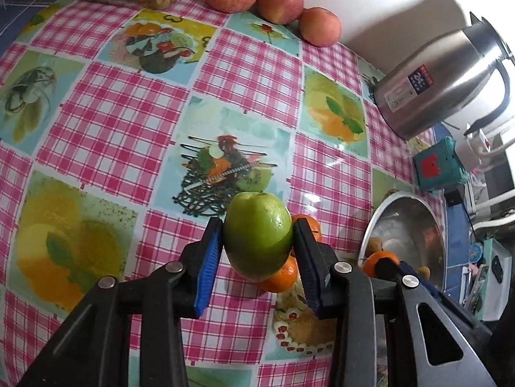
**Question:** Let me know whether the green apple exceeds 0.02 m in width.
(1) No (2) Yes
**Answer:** (2)

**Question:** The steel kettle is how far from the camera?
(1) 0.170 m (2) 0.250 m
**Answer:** (2)

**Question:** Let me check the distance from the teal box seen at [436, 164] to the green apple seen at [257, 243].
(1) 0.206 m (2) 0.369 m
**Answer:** (2)

